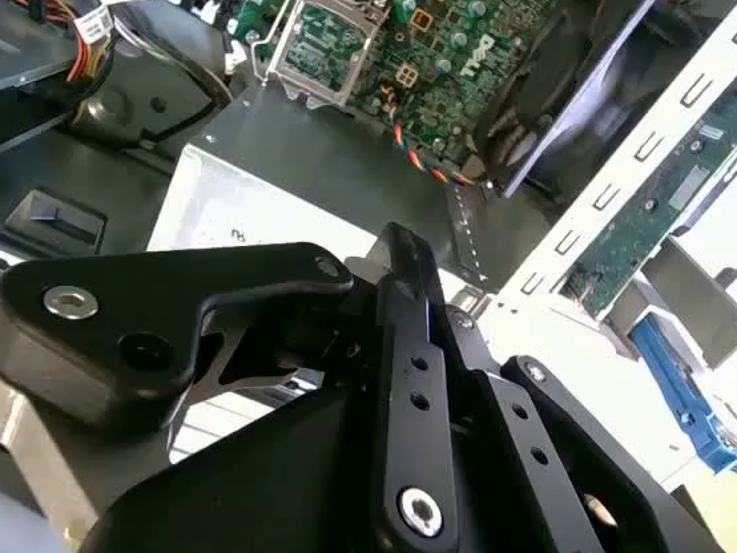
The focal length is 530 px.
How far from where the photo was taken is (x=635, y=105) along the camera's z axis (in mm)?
186

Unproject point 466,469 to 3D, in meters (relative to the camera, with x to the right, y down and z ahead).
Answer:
(0.016, 0.031, 0.083)

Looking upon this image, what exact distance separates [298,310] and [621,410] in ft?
1.543

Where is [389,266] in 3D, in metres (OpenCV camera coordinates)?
(0.006, -0.003, 0.139)

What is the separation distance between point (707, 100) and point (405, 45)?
0.184 metres

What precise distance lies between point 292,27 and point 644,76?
19.4 cm

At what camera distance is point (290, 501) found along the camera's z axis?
0.212 feet

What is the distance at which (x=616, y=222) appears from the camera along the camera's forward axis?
33.7 centimetres

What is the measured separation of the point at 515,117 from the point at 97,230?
0.193m

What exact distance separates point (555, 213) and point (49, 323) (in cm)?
18.2

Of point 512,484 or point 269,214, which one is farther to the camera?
point 269,214

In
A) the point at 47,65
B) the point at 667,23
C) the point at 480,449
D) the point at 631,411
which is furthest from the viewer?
the point at 631,411

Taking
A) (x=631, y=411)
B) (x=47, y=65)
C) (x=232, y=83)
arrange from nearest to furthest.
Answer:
(x=47, y=65), (x=232, y=83), (x=631, y=411)

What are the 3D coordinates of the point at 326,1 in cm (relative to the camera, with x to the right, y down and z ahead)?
(-2.4, -15.7, 29.7)

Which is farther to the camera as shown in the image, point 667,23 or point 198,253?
point 667,23

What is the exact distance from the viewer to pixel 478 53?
1.028 feet

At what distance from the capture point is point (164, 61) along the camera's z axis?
32.3cm

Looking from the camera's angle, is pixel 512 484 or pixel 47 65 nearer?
pixel 512 484

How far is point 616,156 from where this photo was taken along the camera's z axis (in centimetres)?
18.3

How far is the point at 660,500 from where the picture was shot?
0.286 feet

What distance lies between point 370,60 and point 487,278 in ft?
0.536

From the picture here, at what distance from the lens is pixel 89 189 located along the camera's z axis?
0.327 meters

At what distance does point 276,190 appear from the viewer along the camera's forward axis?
0.212m
